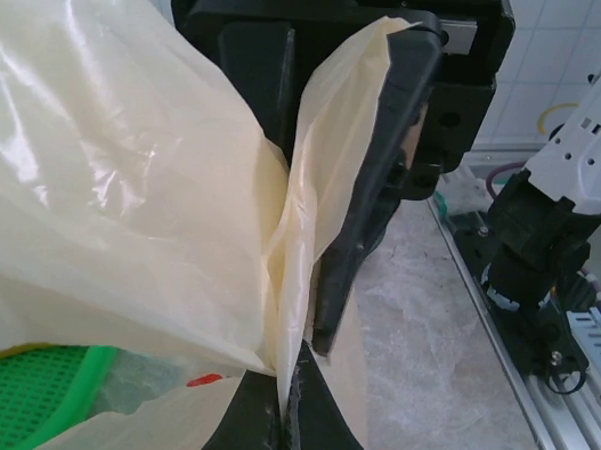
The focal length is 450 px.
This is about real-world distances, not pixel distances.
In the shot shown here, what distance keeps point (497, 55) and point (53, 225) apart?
4.83 inches

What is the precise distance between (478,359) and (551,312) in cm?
10.2

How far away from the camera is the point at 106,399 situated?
1.320 ft

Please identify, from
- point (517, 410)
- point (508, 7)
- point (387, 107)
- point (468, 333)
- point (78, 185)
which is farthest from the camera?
point (468, 333)

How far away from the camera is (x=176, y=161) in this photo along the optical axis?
0.289ft

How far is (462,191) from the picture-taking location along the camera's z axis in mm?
623

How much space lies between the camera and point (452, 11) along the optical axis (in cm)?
12.8

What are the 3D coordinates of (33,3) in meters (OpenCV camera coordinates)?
(-0.051, -0.042, 0.080)

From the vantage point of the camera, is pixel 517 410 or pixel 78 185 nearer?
pixel 78 185

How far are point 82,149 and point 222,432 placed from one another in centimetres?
5.6

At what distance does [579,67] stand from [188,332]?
800mm

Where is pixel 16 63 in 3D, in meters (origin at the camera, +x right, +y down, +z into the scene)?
(-0.052, -0.030, 0.078)

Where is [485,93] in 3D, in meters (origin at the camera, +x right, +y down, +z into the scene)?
(0.056, -0.040, 0.137)

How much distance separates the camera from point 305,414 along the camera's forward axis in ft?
0.213

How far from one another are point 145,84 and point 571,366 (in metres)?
0.489

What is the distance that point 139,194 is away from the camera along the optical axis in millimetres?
84

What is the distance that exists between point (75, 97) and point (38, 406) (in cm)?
40.8

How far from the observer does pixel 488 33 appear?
0.127 meters

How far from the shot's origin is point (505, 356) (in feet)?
1.511

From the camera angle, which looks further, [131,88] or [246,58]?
[246,58]

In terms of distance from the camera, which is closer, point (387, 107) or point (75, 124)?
point (75, 124)

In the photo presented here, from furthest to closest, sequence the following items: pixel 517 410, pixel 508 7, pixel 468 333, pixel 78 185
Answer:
pixel 468 333, pixel 517 410, pixel 508 7, pixel 78 185

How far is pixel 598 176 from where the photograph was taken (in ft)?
1.253
